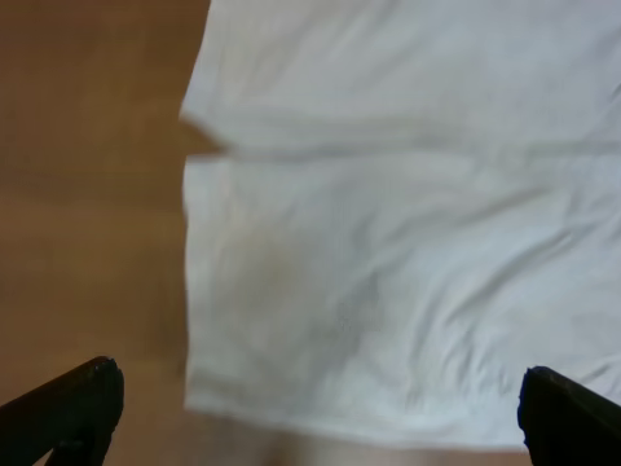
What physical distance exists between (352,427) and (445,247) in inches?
8.15

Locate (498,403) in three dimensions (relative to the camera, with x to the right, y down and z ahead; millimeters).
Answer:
(182, 165, 399)

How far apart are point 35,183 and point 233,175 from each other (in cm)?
21.9

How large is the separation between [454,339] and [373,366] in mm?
87

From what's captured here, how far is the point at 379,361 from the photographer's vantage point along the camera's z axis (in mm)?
427

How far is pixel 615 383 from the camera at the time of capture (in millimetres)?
399

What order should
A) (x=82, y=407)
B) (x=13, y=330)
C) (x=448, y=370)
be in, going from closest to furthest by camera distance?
1. (x=82, y=407)
2. (x=448, y=370)
3. (x=13, y=330)

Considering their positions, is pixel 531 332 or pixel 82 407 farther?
pixel 531 332

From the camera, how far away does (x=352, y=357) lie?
0.430 meters

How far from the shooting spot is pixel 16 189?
46.4cm

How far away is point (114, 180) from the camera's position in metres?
0.455

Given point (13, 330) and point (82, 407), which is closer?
point (82, 407)

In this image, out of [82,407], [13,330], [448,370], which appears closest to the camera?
[82,407]

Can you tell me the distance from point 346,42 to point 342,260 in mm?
230

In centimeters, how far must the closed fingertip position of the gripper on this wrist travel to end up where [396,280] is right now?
34.4

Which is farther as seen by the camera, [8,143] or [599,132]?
[8,143]

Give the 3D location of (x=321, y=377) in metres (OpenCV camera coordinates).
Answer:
(0.011, 0.149, 0.432)

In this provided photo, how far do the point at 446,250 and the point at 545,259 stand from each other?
3.93 inches

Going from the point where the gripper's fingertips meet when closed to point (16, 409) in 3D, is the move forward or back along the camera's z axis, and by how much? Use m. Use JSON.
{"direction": "back", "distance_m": 0.026}

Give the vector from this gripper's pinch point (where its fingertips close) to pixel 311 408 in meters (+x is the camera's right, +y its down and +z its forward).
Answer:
(-0.001, 0.147, 0.337)

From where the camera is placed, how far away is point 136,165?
45.4 cm

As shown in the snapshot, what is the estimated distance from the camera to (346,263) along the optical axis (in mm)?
433

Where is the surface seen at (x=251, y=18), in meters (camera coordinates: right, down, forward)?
(-0.063, -0.229, 0.450)

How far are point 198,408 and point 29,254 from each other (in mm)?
247

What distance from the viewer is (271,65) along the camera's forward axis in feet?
1.464

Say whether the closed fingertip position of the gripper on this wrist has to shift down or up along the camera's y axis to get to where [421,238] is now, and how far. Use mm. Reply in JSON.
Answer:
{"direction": "up", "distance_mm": 28}

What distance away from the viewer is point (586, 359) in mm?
407
